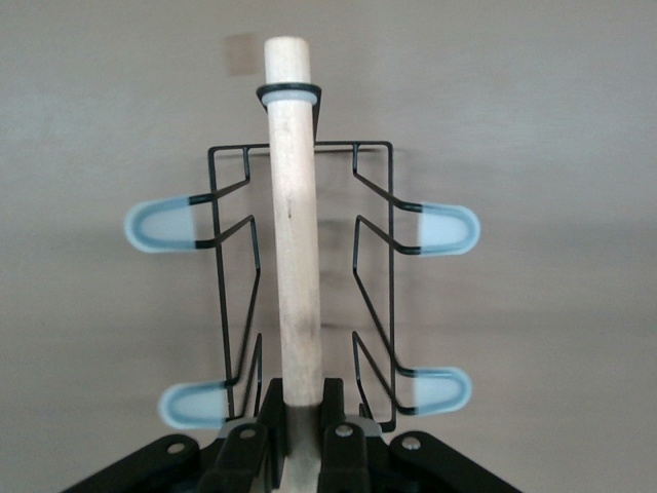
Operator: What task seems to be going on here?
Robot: The gripper seems to be hanging a wire rack on a wall or taking it down, using a wooden stick.
Operator: Distance of the surface at [403, 216] from the lens?
Robot: 31.7 centimeters.
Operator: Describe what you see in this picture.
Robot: A black gripper holds a pale wooden stick in front of a black wire rack with light blue tips, against a plain greyish-beige surface.
Operator: What distance is there between the surface at [308, 168] and the surface at [566, 159]?
Robot: 26.1 centimeters.
Operator: Compare the depth of the surface at [20, 321] and the rod at [293, 226]. Which is farther?
Robot: The surface at [20, 321].
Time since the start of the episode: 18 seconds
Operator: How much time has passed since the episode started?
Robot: 18 seconds
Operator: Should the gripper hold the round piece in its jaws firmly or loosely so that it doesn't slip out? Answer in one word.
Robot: Firmly
